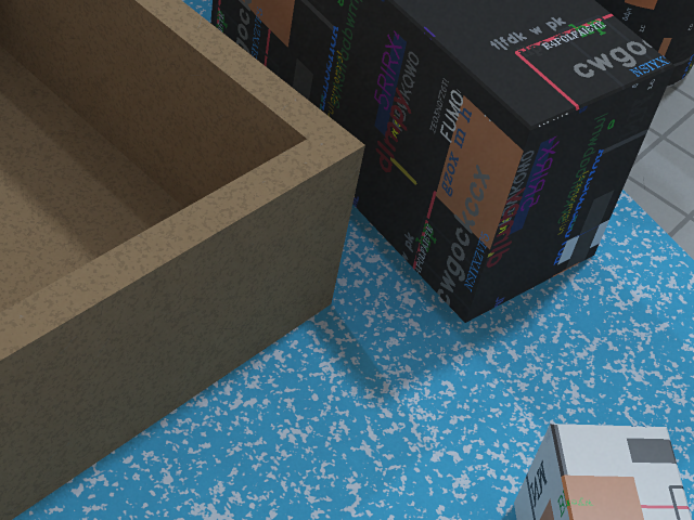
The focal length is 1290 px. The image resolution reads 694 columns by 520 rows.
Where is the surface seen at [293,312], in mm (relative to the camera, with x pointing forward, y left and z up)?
(426, 18, -17)

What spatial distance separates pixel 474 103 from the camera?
0.397 m

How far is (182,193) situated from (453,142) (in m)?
0.103

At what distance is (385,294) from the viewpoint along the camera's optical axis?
17.76 inches

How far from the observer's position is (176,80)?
425 millimetres

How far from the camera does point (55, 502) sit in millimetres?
379

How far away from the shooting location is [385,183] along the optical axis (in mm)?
454

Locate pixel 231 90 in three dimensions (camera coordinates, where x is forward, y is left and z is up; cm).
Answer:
(40.4, 3.6, 5.3)

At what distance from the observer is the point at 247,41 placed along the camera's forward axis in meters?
0.495

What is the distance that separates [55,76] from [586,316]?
0.214 meters

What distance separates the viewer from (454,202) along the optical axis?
16.71 inches

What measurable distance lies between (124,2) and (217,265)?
0.358 ft

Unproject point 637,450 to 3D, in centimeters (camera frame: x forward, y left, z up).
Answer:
(36.6, -8.2, -5.4)

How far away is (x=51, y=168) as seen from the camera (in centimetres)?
46.4

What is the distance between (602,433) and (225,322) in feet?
0.384

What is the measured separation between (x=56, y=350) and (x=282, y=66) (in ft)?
0.597

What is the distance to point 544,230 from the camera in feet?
1.427
